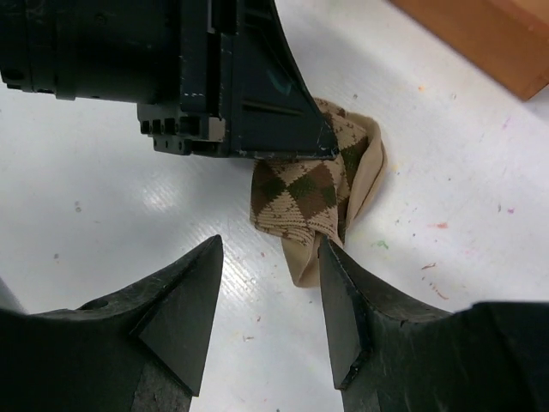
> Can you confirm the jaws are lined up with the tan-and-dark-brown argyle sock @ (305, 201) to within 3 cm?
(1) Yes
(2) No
1
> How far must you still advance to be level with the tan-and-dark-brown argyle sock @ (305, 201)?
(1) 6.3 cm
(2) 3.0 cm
2
